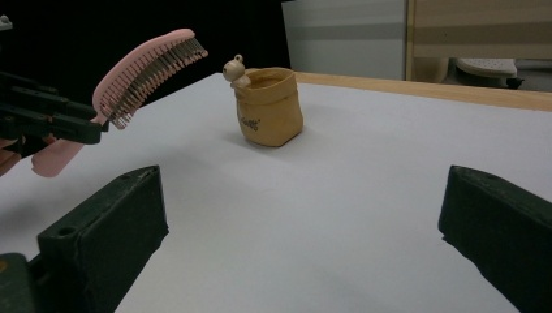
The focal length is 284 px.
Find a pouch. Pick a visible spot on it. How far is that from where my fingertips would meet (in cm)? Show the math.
Where the fingertips would meet: pixel (297, 173), depth ≈ 11.2 cm
Pouch: pixel (268, 109), depth ≈ 31.7 cm
Forward = object depth - fingertip depth = 31.7 - 11.2 = 20.5 cm
Right of the fingertips ≈ -1.6 cm
Down from the fingertips ≈ -5.9 cm
Straight-line distance = √(forward² + right² + down²) = √(20.5² + (-1.6)² + (-5.9)²) = 21.4 cm
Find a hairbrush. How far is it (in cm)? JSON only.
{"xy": [139, 64], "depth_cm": 25.0}
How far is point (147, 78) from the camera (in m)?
0.262
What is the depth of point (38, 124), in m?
0.260
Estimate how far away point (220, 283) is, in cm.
20.3
